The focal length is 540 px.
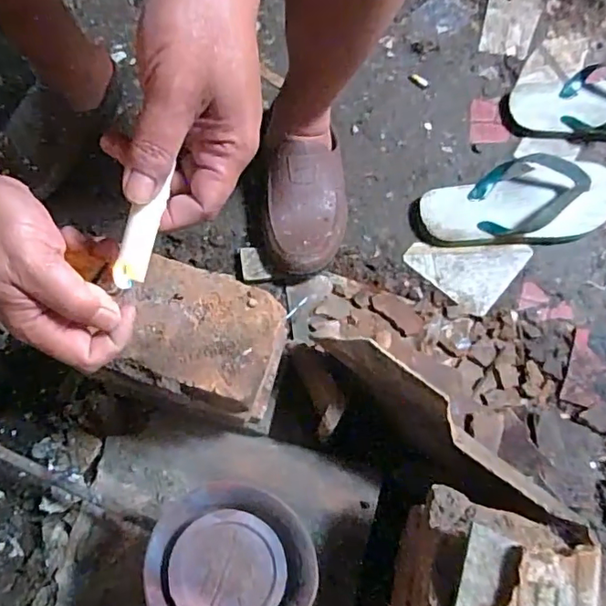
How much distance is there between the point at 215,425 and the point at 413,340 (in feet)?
0.88

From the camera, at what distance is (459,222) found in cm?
74.6

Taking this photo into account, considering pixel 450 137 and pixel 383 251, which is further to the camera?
pixel 450 137

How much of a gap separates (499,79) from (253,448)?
679mm

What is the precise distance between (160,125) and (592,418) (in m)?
0.60

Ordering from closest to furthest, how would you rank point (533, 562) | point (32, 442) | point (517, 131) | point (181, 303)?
point (533, 562) < point (181, 303) < point (32, 442) < point (517, 131)

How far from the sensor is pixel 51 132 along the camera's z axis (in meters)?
0.70

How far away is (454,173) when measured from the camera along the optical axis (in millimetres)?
803

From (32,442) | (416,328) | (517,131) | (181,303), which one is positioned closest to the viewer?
(181,303)

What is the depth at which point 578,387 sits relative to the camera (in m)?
0.67

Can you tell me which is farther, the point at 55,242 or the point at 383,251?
the point at 383,251

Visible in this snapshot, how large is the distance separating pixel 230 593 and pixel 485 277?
521mm

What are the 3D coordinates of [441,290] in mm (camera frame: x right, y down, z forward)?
(178, -12, 724)

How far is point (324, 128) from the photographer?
2.344 feet

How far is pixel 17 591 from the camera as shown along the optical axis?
518 millimetres

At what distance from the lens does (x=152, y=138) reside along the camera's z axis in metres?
0.27

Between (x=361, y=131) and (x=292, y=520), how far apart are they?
1.931ft

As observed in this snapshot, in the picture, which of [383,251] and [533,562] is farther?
[383,251]

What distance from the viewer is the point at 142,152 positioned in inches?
10.89

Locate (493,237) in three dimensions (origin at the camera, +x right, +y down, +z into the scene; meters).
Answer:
(0.248, -0.081, 0.745)

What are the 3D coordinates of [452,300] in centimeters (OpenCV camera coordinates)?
(19.0, 0.1, 71.7)

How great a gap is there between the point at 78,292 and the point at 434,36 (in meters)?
0.80

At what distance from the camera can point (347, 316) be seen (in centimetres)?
67.9
